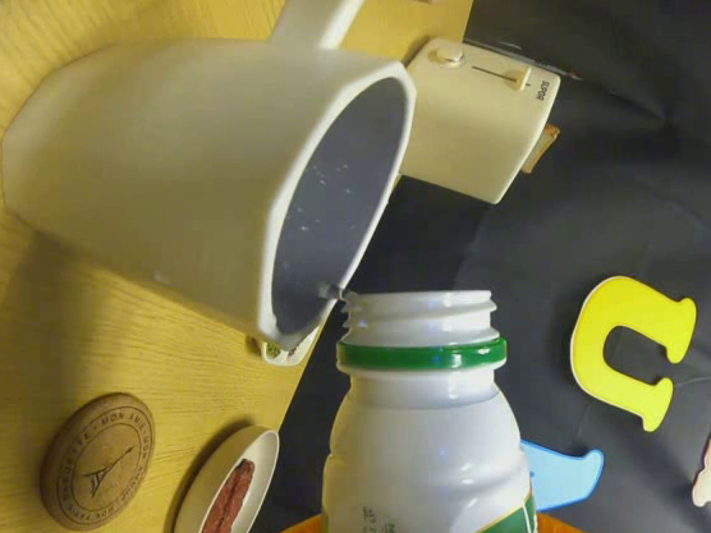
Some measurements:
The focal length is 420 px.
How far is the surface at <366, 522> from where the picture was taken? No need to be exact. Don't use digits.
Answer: eight centimetres
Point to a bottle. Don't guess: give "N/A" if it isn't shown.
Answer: <429, 511>
